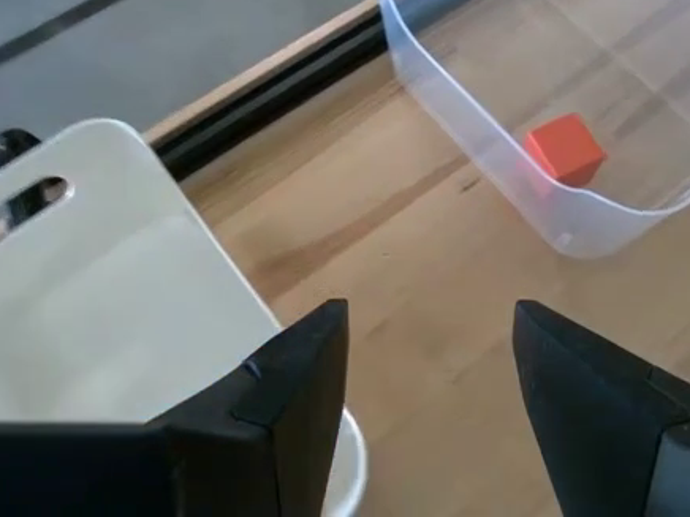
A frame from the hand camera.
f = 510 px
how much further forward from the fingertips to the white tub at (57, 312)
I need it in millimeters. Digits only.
143
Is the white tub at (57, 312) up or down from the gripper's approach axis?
down
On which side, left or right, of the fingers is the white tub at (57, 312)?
left
